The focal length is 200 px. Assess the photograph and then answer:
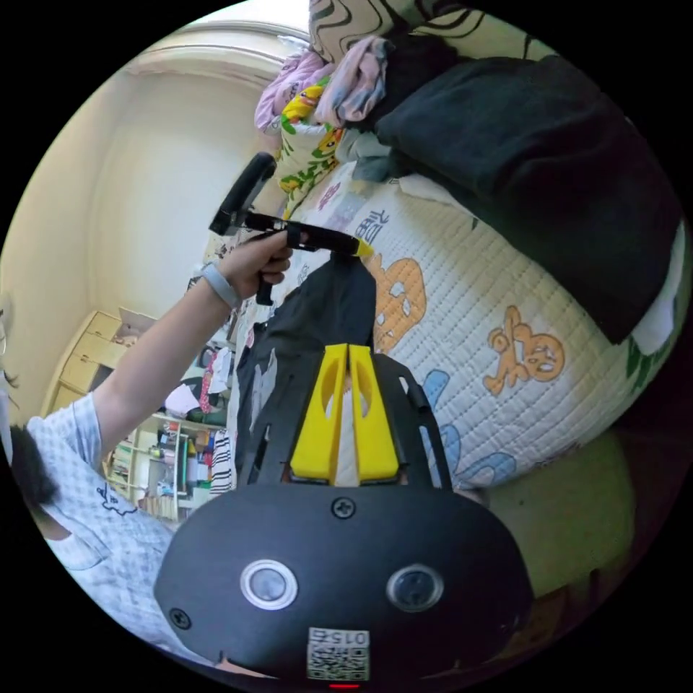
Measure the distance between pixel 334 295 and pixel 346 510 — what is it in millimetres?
369

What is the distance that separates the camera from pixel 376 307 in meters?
0.296

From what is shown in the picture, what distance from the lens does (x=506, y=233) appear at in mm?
150

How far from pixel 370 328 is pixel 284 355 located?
1.014 ft

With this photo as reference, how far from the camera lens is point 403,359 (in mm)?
233

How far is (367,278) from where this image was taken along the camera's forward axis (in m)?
0.324

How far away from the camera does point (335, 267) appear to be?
38.6 centimetres

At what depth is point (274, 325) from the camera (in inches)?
23.82

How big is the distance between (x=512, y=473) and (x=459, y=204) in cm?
31.7

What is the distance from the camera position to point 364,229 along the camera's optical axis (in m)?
0.382

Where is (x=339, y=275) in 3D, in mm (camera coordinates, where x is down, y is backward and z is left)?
(-150, -378, 14)

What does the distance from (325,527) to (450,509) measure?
0.034m

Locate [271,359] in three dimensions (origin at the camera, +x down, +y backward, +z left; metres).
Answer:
(0.021, -0.589, 0.230)

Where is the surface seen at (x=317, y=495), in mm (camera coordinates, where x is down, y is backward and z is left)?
(39, -47, 8)

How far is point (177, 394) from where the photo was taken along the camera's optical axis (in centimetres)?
226.0

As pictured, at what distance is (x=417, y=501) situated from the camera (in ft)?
0.146
